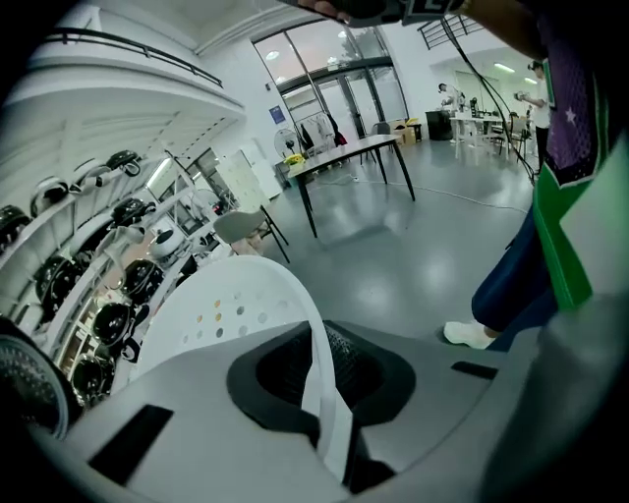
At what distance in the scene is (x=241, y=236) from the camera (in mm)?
1245

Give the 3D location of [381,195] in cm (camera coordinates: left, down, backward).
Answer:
(-95.4, -81.4, -194.5)

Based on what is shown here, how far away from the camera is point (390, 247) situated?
4.162 ft

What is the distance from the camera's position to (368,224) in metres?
1.606

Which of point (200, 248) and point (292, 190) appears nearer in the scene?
point (200, 248)

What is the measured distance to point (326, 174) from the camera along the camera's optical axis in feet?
11.850

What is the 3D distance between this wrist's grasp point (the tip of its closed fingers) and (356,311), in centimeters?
99.5

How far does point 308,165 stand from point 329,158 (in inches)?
9.22

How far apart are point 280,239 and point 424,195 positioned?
2.050 metres

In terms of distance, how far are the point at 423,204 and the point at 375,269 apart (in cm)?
108.3

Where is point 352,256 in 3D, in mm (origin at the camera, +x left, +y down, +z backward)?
(-349, 50, -1369)

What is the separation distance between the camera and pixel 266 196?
4160 millimetres

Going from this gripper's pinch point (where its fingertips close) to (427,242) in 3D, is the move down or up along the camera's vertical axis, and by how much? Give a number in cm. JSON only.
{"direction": "up", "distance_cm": 13.8}

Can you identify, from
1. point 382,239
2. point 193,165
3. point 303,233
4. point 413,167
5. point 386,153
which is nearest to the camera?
point 382,239

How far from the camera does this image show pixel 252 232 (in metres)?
1.284

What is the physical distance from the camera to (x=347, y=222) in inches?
70.22

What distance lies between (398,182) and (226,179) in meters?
4.390

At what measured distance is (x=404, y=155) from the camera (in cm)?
281.3

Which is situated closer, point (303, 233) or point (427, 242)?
point (427, 242)

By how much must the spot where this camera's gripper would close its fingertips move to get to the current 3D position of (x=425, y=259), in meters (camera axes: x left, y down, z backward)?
(-0.878, 0.014, -0.927)

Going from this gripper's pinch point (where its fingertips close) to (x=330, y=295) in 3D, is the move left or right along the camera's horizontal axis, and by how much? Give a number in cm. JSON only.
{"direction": "right", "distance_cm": 11.6}

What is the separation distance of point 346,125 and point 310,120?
3.810 feet

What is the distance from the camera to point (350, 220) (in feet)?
5.861

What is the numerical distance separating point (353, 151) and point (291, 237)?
4.301 feet

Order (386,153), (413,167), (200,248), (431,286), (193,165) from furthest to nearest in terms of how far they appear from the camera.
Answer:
1. (193,165)
2. (386,153)
3. (413,167)
4. (200,248)
5. (431,286)

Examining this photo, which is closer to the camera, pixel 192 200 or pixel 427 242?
pixel 427 242

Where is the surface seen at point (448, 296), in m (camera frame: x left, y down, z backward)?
(-0.898, 0.301, -0.776)
